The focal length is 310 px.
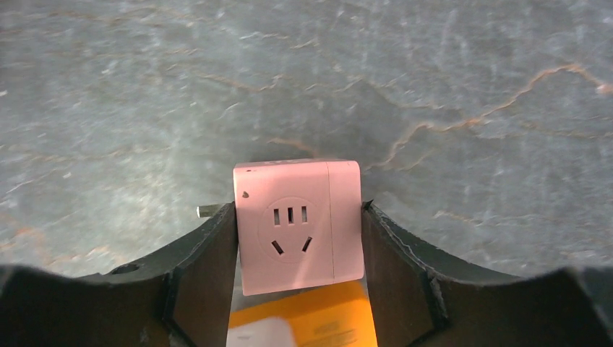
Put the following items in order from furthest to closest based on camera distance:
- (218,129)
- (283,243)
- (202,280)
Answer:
(218,129), (283,243), (202,280)

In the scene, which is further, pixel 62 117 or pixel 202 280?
pixel 62 117

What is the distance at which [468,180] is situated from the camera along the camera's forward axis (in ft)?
0.705

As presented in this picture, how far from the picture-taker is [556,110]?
0.710 feet

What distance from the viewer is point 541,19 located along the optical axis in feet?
0.699

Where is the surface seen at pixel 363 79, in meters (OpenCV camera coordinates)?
(0.039, -0.063, 0.207)

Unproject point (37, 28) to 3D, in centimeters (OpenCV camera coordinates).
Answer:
(-16.6, -9.1, 19.3)

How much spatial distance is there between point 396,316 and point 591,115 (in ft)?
0.764

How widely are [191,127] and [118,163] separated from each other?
0.171 ft

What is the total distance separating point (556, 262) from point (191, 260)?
256 mm

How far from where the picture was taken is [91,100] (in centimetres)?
19.7

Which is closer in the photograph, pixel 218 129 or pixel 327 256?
pixel 327 256

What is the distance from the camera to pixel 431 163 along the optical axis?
0.213 m

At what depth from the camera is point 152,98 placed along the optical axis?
200 millimetres

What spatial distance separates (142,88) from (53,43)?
0.061 m

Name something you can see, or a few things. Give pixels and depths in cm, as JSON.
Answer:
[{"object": "pink plug", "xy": [297, 224], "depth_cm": 14.1}, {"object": "orange strip", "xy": [303, 319], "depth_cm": 17.9}]

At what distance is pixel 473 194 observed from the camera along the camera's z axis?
21.6cm

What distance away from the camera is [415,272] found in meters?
0.074
